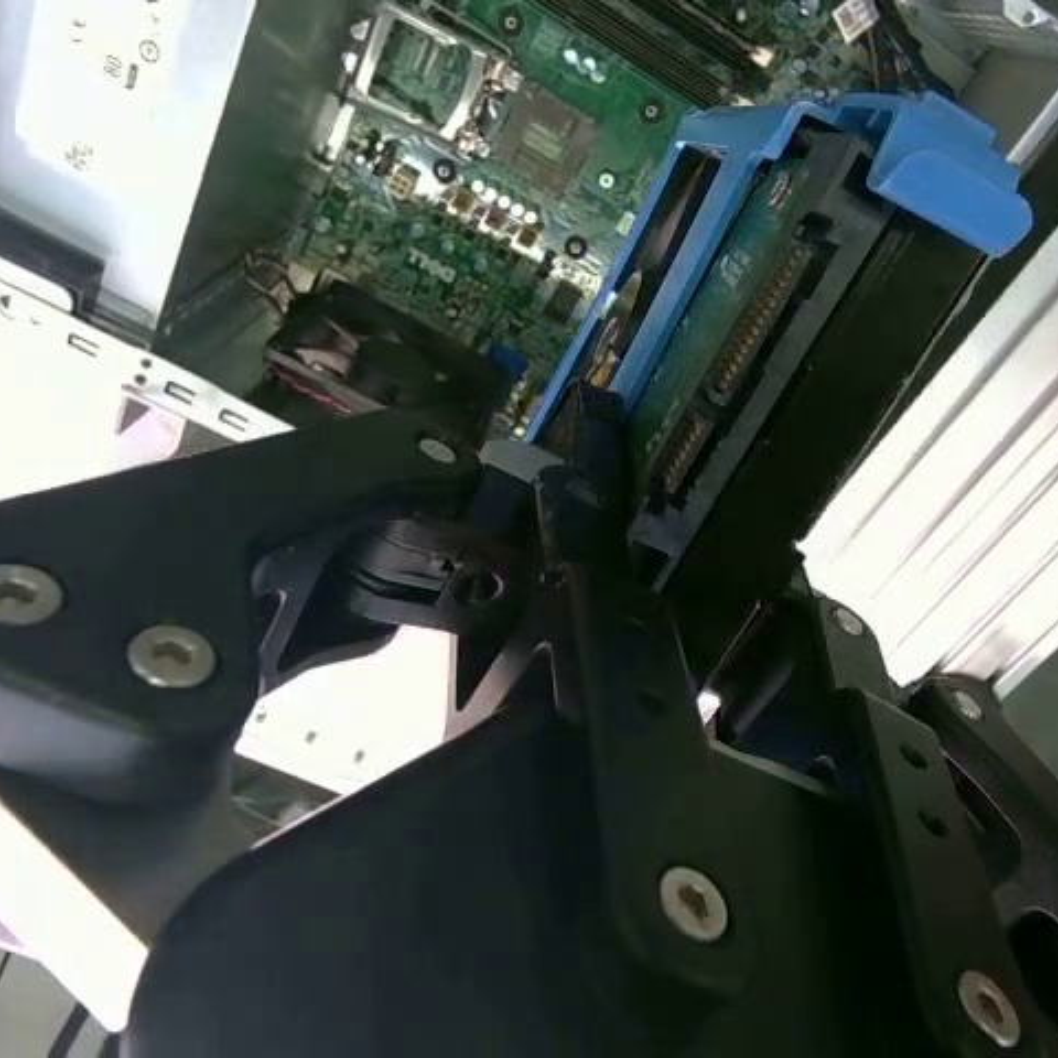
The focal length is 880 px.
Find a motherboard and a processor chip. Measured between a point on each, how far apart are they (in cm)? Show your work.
Motherboard: at (510, 122), depth ≈ 41.8 cm
Processor chip: at (549, 137), depth ≈ 42.2 cm
Difference across the image ≈ 2.0 cm
Depth difference = 42.2 - 41.8 = 0.4 cm
Distance = √(difference across the image² + depth difference²) = √(2.0² + 0.4²) = 2.0 cm
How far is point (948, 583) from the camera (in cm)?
57.5
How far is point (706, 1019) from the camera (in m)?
0.061
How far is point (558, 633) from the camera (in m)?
0.090
